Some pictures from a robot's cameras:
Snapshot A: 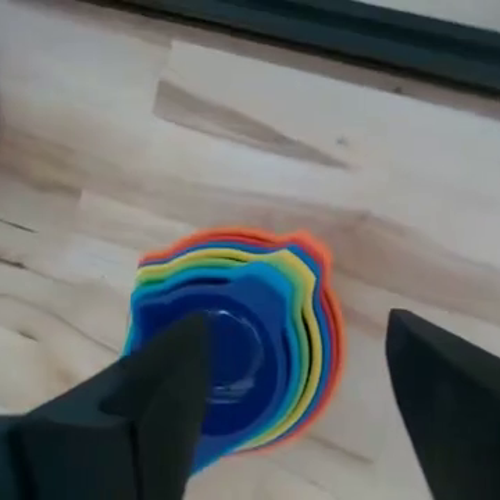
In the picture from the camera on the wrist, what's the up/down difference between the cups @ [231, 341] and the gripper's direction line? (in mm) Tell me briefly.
Move 22 mm down.
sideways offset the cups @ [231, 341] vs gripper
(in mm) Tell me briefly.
Around 20 mm left.
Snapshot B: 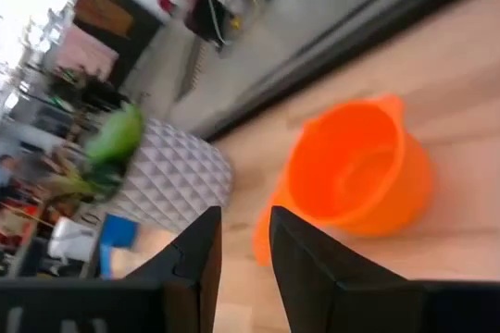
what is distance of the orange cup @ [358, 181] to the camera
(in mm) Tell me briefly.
That's 235 mm.
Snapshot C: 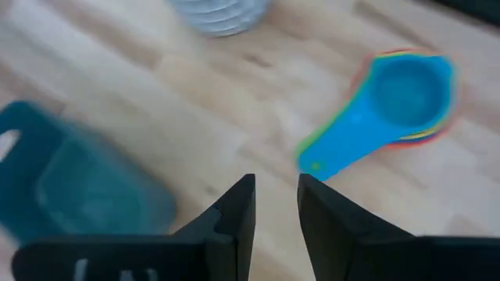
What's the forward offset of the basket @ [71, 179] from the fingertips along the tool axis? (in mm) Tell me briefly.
About 186 mm, forward only.
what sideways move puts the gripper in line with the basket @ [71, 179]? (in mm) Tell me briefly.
That's 242 mm left.
